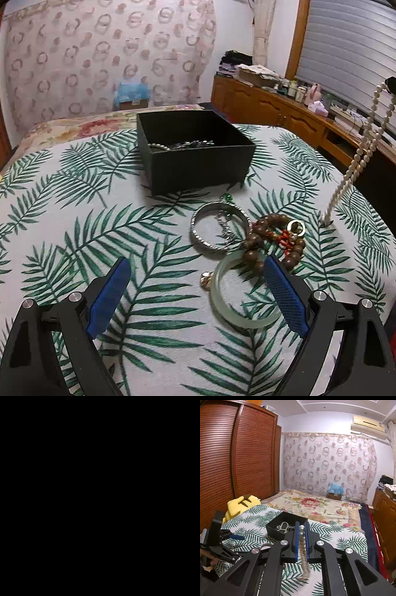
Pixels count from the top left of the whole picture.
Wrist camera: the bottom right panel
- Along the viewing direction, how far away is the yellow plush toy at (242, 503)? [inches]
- roughly 30.0 in
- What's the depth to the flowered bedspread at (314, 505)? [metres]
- roughly 1.252 m
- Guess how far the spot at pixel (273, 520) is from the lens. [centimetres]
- roughly 38.2 cm
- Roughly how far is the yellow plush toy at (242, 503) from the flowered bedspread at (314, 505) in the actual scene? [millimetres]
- roughly 903 mm
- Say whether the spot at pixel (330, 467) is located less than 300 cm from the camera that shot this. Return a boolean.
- true
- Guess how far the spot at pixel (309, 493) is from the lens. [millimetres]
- roughly 2347 mm
